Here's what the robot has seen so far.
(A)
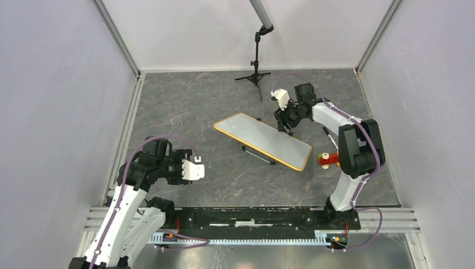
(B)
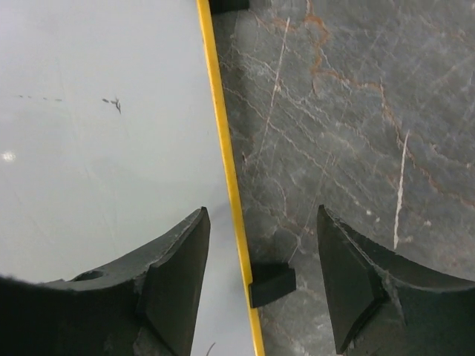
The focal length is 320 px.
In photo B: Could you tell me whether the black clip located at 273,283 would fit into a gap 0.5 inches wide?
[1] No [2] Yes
1

